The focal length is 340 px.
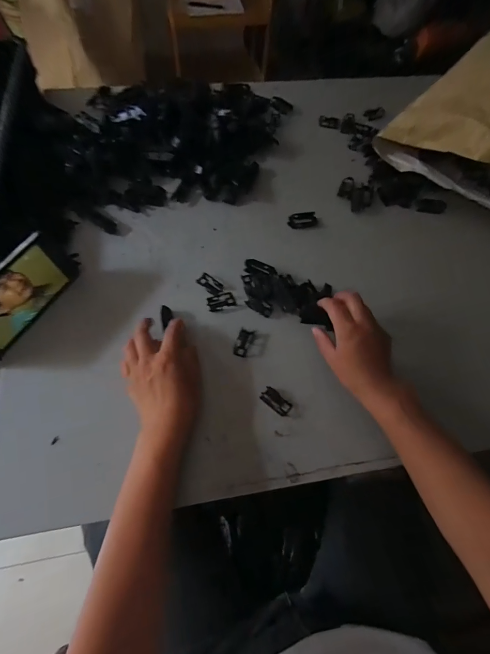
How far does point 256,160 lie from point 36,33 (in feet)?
3.973

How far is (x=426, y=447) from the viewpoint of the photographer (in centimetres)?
33.9

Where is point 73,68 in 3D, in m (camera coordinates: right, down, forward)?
(-0.650, -0.981, 1.275)

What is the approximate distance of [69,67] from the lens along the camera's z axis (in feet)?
4.150

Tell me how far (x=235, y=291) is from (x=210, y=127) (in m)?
0.321

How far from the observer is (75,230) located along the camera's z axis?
521 millimetres

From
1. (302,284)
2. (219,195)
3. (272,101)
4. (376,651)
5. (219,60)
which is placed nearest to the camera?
(376,651)

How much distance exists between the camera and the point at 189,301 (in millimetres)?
481

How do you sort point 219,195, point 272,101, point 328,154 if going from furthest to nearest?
point 272,101, point 328,154, point 219,195

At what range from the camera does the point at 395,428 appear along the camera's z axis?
0.363 metres

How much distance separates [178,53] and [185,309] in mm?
1429

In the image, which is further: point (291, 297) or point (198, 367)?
point (291, 297)

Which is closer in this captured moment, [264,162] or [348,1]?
[264,162]

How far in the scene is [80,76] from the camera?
129.2 cm

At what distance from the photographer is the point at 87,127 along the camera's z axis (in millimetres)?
570

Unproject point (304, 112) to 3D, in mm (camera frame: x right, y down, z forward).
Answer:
(125, -451, 706)

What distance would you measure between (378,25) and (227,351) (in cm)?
200.3

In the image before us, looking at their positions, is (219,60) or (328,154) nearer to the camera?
(328,154)

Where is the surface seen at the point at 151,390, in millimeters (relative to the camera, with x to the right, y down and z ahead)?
(-105, 72, 377)

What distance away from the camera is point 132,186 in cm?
56.7

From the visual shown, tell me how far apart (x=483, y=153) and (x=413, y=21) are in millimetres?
1629

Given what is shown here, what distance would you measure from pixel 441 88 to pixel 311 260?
0.408m

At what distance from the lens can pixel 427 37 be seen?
63.16 inches
